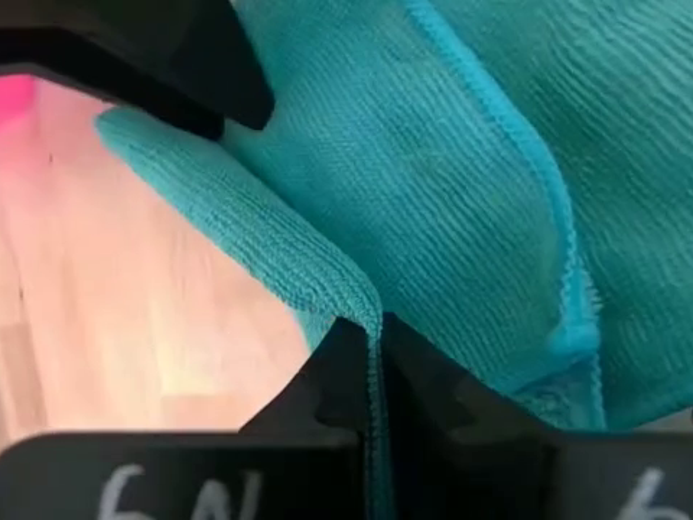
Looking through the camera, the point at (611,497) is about 36 millimetres away.
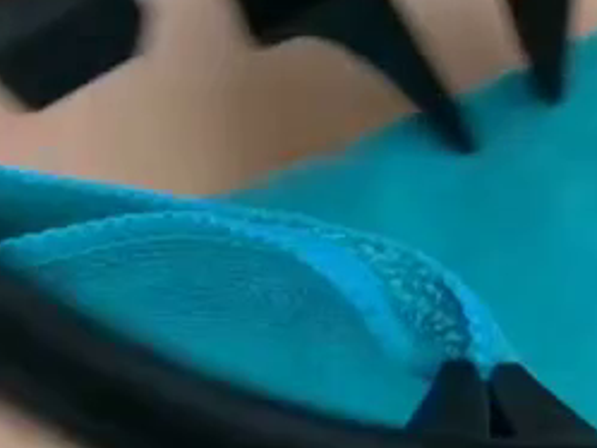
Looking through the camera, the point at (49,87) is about 163 millimetres away.
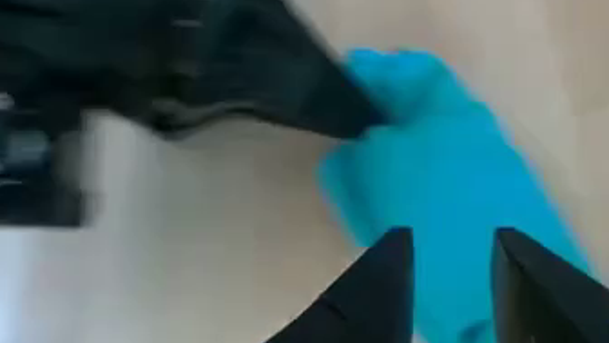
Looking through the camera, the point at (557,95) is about 214 millimetres away.
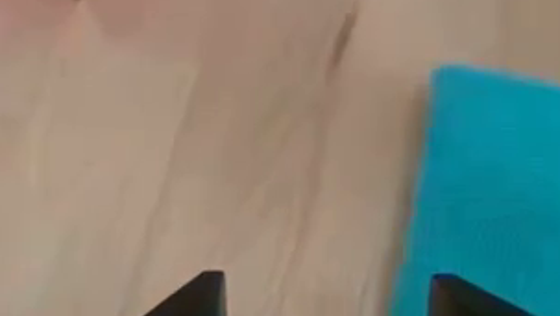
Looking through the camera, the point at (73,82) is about 191 millimetres away.
